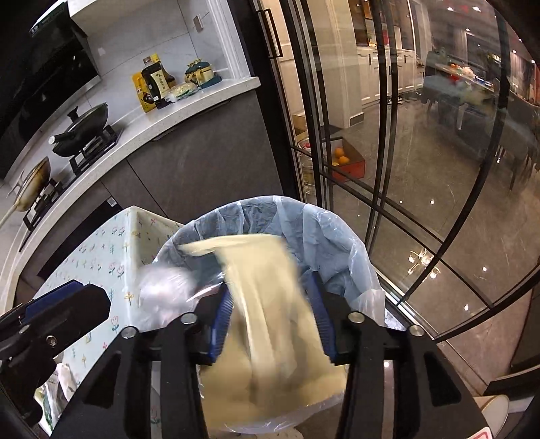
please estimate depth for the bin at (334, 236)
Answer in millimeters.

201 millimeters

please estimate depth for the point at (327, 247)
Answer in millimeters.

235 millimeters

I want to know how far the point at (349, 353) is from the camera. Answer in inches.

2.4 inches

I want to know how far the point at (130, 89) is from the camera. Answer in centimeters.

72.9 centimeters

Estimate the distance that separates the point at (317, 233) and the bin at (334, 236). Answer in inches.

1.5 inches

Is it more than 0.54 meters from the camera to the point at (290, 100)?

yes

